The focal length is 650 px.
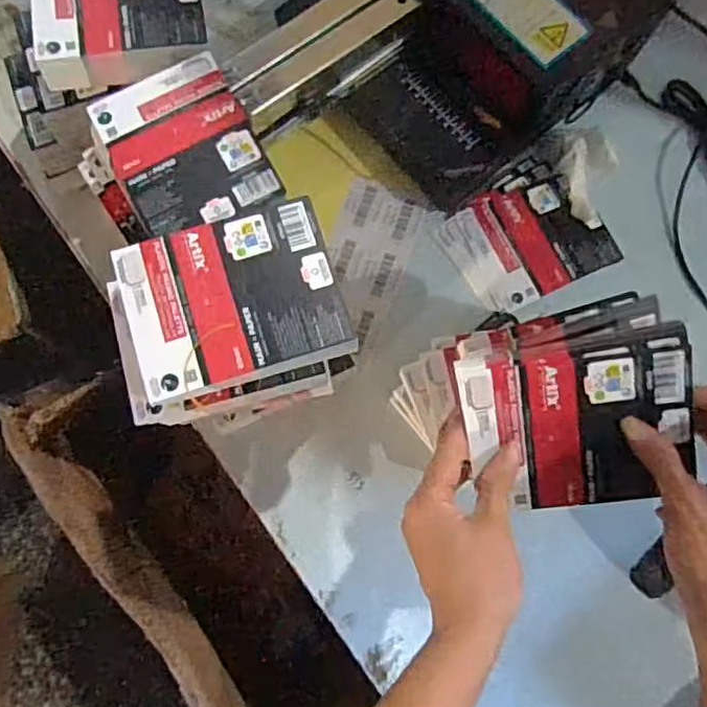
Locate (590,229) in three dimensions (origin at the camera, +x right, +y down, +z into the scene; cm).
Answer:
(22.4, -11.9, 62.4)

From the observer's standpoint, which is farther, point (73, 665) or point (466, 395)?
point (73, 665)

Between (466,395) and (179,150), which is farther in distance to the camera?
(179,150)

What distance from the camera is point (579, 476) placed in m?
0.409

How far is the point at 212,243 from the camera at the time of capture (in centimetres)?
40.2

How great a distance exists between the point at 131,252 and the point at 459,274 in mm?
324

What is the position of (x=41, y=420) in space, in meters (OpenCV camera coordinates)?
(-0.333, 0.071, 0.686)

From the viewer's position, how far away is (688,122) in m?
0.639

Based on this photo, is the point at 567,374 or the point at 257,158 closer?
the point at 567,374

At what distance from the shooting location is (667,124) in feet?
2.104

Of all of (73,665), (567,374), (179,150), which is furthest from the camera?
(73,665)

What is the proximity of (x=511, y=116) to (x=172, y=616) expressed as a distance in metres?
0.607

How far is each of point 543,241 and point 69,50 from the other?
1.427 ft

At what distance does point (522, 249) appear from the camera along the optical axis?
2.011 ft

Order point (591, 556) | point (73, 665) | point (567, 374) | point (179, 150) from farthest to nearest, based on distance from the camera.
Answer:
point (73, 665)
point (591, 556)
point (179, 150)
point (567, 374)

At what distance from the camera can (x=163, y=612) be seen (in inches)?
27.29

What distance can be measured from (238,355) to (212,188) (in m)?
0.138

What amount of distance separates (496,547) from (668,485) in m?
0.099

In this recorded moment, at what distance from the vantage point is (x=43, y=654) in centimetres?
112.4

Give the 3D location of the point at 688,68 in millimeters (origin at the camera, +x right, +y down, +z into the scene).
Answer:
(338, -289, 659)

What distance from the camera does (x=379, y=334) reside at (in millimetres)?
606

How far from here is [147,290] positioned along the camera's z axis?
1.301 ft

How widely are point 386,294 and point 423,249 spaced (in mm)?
57
